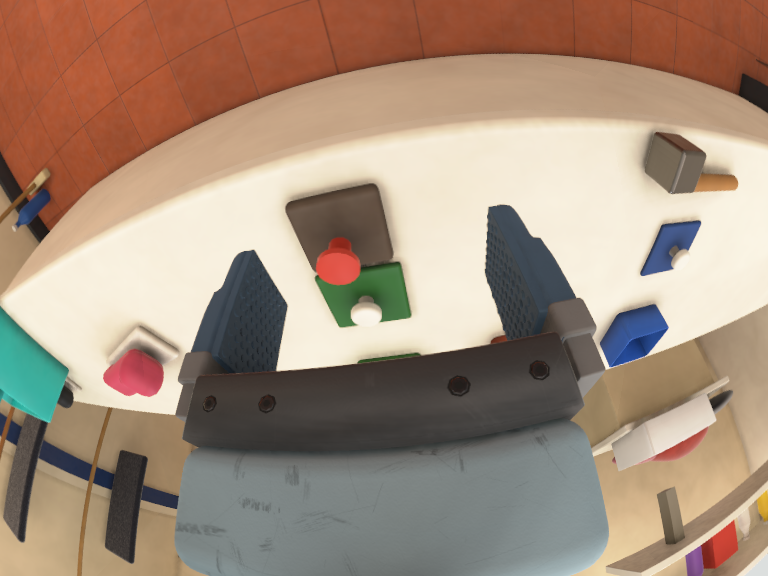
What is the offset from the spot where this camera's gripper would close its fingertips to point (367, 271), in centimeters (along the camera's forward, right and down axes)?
(19.3, -1.3, -0.6)

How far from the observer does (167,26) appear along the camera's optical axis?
0.65 meters

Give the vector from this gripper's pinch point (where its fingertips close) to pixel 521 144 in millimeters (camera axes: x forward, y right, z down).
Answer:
(98, 121, -111)

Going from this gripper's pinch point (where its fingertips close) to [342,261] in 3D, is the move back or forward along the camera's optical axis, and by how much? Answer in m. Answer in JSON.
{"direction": "forward", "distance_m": 0.111}

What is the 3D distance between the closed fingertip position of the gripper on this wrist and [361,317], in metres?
0.21

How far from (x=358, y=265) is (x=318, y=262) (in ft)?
0.10

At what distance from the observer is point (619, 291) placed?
0.38m

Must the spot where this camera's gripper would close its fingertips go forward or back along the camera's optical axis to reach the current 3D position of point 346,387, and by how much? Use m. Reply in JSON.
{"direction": "back", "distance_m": 0.065}

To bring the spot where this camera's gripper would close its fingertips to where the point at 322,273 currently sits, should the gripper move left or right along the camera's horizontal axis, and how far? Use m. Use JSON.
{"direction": "left", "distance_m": 0.046}

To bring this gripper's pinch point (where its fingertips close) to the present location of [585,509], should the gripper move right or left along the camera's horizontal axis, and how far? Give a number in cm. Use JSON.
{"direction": "right", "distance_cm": 3.9}

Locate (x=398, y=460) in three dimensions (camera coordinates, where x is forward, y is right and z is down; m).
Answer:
(0.053, 0.003, 0.032)

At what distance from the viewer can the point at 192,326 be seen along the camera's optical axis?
40.0 centimetres

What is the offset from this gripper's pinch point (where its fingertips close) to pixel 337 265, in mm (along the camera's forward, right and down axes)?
(114, -33, -6)

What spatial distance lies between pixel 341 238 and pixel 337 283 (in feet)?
0.13

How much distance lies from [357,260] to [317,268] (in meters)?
0.03

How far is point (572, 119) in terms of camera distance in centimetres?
21.1

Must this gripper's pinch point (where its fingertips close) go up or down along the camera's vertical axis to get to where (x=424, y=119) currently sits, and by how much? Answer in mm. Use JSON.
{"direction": "up", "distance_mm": 133}

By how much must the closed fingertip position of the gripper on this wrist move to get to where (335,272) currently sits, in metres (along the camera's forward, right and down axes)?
(0.119, -0.035, -0.001)

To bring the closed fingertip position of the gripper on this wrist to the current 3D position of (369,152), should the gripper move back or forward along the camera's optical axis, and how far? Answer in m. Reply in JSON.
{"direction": "forward", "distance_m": 0.105}

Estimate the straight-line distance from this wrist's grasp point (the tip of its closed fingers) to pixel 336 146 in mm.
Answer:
151
